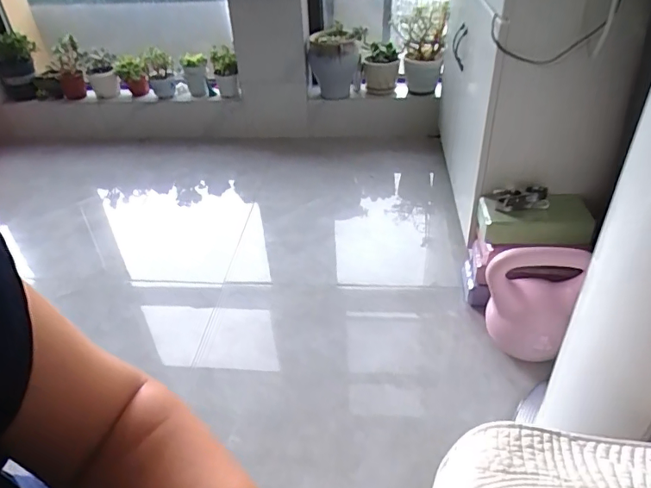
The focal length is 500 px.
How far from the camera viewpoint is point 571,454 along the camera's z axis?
0.501 metres

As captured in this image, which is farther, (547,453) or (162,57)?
(162,57)

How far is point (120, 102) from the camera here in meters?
1.788

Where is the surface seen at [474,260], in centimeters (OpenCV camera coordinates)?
(36.0, 4.0, 119.4)

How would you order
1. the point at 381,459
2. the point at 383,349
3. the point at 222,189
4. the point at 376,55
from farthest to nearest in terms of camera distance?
the point at 222,189 > the point at 376,55 > the point at 383,349 > the point at 381,459

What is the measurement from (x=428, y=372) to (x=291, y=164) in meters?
0.852

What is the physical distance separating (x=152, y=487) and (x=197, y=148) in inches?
63.77

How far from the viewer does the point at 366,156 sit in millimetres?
1783

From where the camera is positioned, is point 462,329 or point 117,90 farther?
point 117,90

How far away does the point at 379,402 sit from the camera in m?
1.022

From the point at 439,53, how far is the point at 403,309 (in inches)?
33.68

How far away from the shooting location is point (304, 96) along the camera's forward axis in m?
1.725

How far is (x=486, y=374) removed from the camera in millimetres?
1040

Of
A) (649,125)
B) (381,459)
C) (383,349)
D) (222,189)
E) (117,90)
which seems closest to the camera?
(649,125)

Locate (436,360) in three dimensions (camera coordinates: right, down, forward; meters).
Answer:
(0.245, 0.257, 1.090)

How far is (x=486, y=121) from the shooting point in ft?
5.656

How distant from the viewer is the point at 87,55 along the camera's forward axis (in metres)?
1.694

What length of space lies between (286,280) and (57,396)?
3.121 ft

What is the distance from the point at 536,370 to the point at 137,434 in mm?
926

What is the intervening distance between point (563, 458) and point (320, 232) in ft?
3.801

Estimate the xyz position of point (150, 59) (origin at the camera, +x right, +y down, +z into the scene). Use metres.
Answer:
(-0.589, -0.622, 1.669)

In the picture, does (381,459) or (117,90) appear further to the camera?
(117,90)

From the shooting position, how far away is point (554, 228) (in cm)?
110.3
